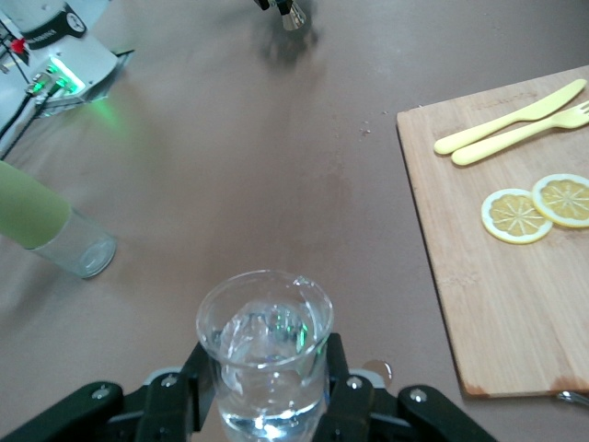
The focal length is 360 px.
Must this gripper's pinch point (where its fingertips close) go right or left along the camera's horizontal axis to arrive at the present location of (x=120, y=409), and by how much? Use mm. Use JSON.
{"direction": "left", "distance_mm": 44}

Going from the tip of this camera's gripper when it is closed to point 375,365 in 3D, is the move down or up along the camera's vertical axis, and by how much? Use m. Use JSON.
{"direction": "down", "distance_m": 0.065}

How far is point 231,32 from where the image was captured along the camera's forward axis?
30.55 inches

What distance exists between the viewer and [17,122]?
814mm

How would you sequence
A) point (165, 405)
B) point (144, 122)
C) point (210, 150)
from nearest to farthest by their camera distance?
1. point (165, 405)
2. point (210, 150)
3. point (144, 122)

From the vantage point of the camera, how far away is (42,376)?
0.417 meters

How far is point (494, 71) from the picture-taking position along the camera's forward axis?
46.2 centimetres

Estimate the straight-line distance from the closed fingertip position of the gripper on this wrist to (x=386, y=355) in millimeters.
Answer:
182

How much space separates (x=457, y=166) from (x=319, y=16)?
0.485m

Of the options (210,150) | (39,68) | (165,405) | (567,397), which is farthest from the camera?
(39,68)

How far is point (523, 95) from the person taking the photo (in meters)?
0.403

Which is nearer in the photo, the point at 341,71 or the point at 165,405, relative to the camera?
the point at 165,405

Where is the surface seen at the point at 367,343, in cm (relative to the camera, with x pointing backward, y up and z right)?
(-32.3, -10.9, 6.4)

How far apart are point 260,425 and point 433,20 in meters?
0.637

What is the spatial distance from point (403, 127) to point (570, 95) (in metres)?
0.172

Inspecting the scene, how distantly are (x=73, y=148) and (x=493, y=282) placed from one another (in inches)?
30.14

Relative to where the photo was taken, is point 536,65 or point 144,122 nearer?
point 536,65

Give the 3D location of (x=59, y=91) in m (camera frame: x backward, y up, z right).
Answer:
(-0.822, 0.305, -0.554)

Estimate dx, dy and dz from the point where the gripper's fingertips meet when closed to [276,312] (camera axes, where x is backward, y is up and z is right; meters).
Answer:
(-0.007, 0.017, 0.001)

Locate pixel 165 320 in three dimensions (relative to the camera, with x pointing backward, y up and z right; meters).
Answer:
(-0.406, -0.113, -0.151)

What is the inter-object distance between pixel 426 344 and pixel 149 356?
287 millimetres

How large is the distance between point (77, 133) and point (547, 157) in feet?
2.673

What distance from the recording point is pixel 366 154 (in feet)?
1.479

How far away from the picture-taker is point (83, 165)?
2.161 ft

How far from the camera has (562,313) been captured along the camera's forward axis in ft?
0.894

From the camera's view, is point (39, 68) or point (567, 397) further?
point (39, 68)

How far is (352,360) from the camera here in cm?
31.8
